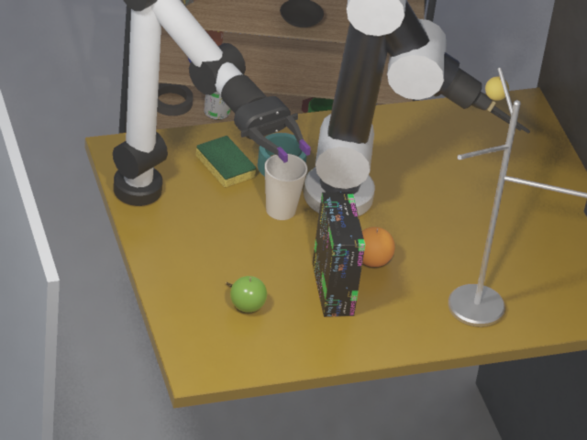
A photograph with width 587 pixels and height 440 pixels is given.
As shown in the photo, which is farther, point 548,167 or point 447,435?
point 447,435

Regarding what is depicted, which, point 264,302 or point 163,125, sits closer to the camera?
point 264,302

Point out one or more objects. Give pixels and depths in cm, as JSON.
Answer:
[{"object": "box", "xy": [338, 254], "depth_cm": 442.3}, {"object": "cup", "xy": [283, 185], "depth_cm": 464.7}]

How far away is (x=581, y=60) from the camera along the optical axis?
16.012 ft

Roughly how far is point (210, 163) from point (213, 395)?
0.612 meters

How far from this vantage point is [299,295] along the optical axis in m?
4.565

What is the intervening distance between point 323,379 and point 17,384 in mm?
571

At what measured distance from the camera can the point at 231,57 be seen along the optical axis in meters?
4.515

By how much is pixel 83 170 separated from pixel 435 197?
5.169 feet

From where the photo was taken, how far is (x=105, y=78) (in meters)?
6.448

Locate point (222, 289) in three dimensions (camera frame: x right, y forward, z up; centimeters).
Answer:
(-13.4, 455.8, -13.1)

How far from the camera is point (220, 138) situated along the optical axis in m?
4.846

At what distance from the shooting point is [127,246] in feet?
15.165

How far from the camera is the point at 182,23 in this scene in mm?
4443

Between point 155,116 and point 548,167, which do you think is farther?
point 548,167

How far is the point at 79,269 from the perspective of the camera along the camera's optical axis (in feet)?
19.306

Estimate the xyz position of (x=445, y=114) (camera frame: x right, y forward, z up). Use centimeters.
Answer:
(31.5, 501.6, 22.0)

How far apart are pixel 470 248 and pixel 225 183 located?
1.638 ft
